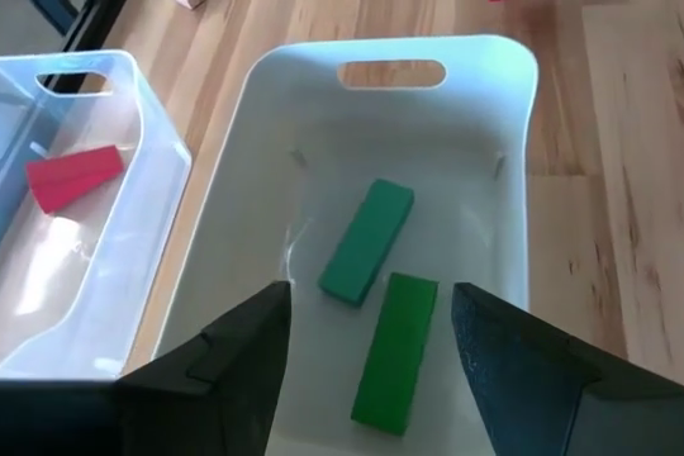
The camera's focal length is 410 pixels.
If you number the objects in this photo along a horizontal line so that the red block @ <63, 176> gets a smaller number than the green block @ <381, 407>, do you start counting from the left or right? left
Were both items moved onto the same ray from the camera without changing their distances, which would be the occluded one, the green block @ <381, 407> or the red block @ <63, 176>? the red block
If this photo were flipped top to bottom, would the red block @ <63, 176> appear to the right or left of the green block @ <381, 407>? left
Assuming identical actual sizes, which would cover fewer pixels: the red block @ <63, 176> or the green block @ <381, 407>? the red block
